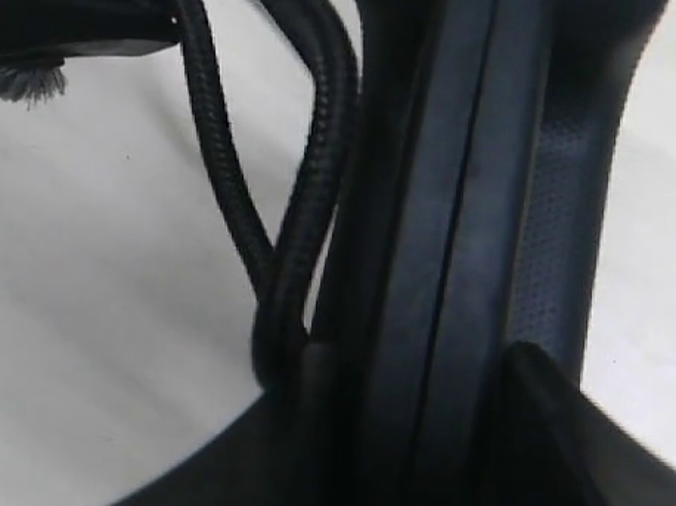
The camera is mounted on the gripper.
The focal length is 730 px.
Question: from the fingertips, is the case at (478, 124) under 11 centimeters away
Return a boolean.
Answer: True

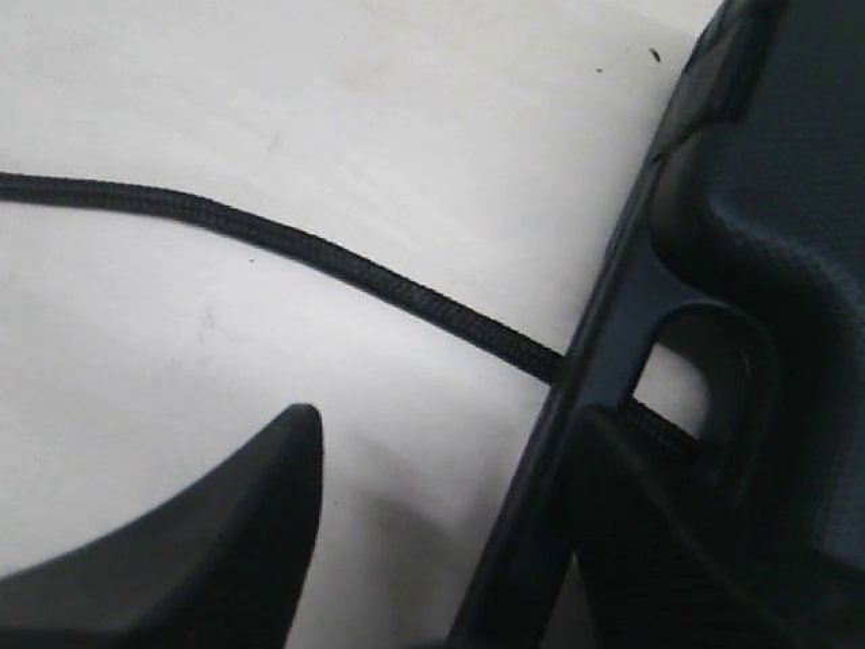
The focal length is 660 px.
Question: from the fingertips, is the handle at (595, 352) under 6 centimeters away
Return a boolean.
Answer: True

